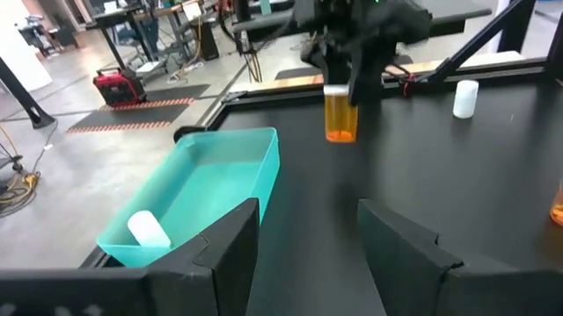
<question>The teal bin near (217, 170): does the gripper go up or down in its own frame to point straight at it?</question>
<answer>down</answer>
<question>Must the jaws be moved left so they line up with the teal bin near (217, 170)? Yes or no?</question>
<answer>yes</answer>
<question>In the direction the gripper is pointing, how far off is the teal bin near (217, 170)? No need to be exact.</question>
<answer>39 centimeters</answer>
